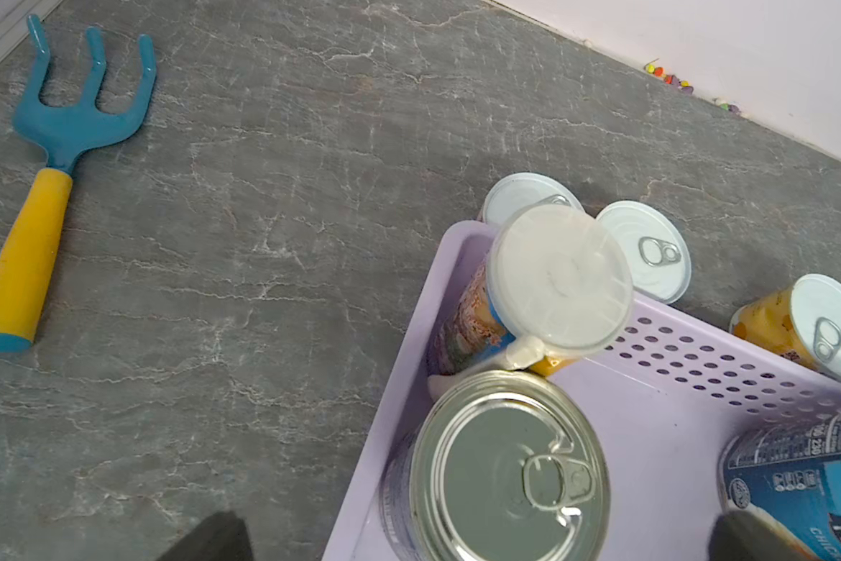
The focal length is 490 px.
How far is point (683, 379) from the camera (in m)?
0.343
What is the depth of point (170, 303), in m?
0.295
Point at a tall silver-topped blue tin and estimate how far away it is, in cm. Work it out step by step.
Pixel: (509, 485)
Edges: (416, 435), (601, 549)
Apparent size = √((601 - 416)² + (549 - 435)²) = 217 px
Physical size ≈ 8.4 cm
Distance from the camera = focal length · physical size / apparent size = 490 · 8.4 / 217 = 19.0 cm
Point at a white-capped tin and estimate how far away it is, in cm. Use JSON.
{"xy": [560, 277], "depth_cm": 20.5}
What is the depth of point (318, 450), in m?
0.285
